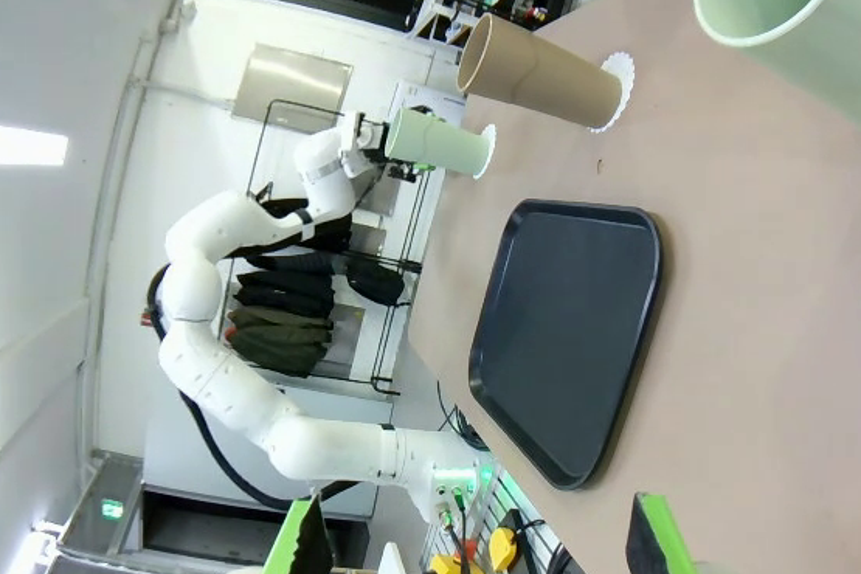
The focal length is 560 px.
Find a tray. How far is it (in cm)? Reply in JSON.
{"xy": [562, 332], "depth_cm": 57.4}
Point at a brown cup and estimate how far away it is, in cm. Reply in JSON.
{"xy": [511, 65], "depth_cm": 48.3}
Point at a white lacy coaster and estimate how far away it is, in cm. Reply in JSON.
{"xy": [618, 62], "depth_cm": 54.5}
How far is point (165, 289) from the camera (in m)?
0.88
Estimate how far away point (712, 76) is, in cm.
40.0
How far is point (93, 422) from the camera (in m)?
3.96
